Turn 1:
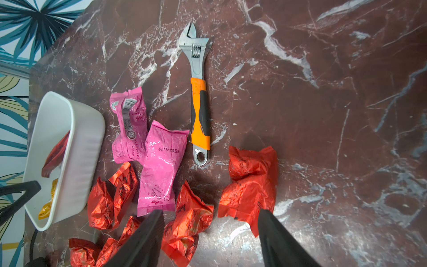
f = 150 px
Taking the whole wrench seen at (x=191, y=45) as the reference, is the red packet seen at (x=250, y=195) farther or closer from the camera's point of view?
closer
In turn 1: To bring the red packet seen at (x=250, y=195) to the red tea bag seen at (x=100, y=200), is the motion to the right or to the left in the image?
left
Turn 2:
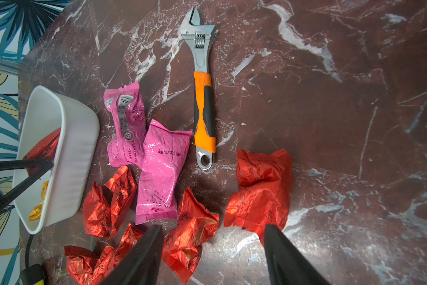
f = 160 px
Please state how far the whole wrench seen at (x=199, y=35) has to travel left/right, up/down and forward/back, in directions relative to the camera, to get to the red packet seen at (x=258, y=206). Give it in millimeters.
right 60 mm, down 188 mm and back 61 mm
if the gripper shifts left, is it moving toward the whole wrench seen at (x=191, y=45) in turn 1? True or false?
true
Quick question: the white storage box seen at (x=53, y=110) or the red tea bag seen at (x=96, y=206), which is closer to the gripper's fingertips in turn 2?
the red tea bag
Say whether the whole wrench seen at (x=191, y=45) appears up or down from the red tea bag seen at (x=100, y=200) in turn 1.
up
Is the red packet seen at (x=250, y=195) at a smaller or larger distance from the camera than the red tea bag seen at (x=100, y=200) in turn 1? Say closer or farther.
closer
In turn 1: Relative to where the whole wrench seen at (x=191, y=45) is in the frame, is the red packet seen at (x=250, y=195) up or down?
down
